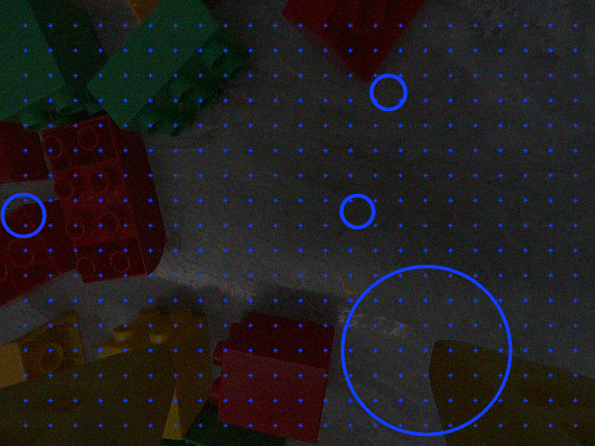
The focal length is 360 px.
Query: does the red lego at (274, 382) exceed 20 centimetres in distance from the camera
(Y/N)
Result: N
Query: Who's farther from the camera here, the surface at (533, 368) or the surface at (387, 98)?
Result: surface at (387, 98)
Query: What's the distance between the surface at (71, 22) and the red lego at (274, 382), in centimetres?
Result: 15.5
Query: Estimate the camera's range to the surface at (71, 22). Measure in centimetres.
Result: 13.7
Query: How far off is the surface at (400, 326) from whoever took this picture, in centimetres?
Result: 14.9
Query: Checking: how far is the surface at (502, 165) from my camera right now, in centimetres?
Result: 13.1
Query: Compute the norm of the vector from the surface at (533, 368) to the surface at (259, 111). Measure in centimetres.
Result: 12.0
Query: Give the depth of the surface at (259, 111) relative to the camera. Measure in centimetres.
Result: 14.4
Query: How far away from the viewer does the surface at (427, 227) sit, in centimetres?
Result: 14.0
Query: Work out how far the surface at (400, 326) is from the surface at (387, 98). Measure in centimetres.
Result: 9.1
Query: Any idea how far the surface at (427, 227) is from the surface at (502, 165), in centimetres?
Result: 3.4
